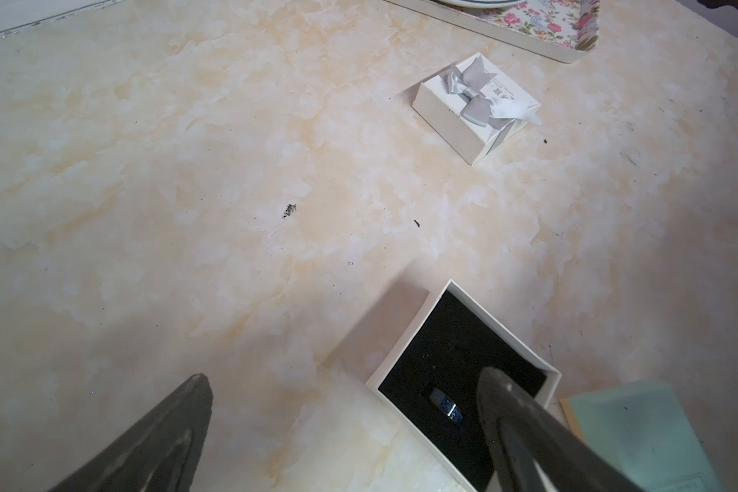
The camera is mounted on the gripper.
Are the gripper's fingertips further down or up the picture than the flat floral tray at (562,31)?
Down
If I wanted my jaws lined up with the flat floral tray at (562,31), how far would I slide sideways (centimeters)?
right 25.1
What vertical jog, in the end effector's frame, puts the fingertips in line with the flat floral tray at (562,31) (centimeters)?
up 13.5
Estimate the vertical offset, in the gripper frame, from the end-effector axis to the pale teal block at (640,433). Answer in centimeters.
down 6.5
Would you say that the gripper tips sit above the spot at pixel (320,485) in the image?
Yes
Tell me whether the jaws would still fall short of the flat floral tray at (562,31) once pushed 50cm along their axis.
No
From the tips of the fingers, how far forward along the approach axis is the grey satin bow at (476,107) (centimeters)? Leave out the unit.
18.4
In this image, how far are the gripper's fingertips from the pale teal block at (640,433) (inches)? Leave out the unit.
6.6
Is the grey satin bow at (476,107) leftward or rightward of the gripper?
right
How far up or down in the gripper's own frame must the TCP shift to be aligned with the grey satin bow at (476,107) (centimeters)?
up 6.9
